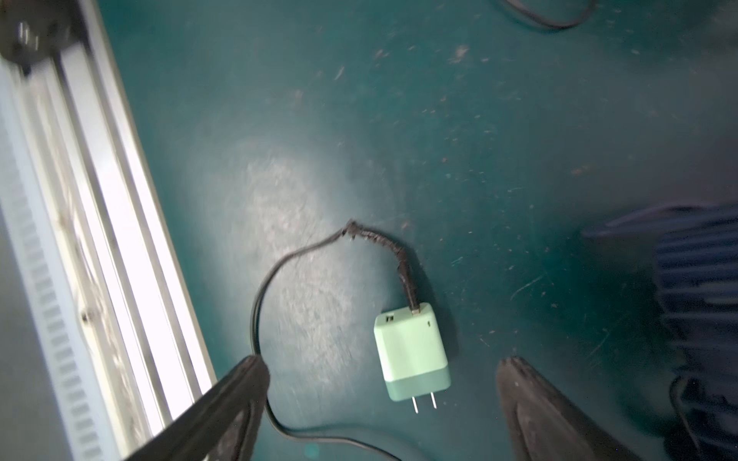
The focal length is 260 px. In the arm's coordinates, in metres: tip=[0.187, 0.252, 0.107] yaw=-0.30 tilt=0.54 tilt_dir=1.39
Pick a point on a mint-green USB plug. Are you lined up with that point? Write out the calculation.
Mint-green USB plug: at (411, 349)
Going straight down, the gripper lands at: (386, 312)
Error right in the image ≈ 0.016 m
Error up in the image ≈ -0.018 m
Image right, in the arm's axes = (cos(yaw), sin(yaw)) = (cos(-0.30), sin(-0.30)) = (0.955, -0.296)
Image up, in the arm's axes = (-sin(yaw), cos(yaw)) = (0.296, 0.955)
Move = error right * image right + error up * image up = 0.016 * (0.955, -0.296) + (-0.018) * (0.296, 0.955) = (0.010, -0.022) m
New position = tip + move = (0.187, 0.252) + (0.010, -0.022) = (0.197, 0.230) m
Length of the move = sqrt(0.010^2 + (-0.022)^2) = 0.024 m
Lined up (within 0.02 m)? 0.024 >= 0.02, so no
